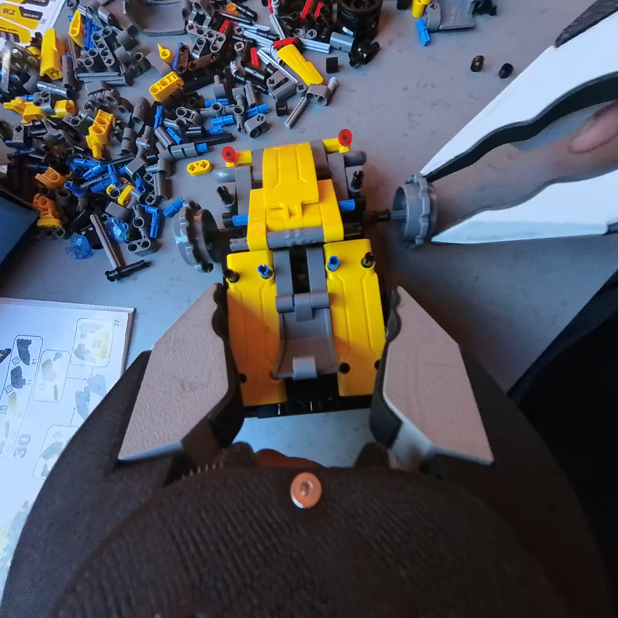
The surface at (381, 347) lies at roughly 12 centimetres from the camera.
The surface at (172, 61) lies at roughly 19 centimetres from the camera.
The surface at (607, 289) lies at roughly 22 centimetres from the camera.
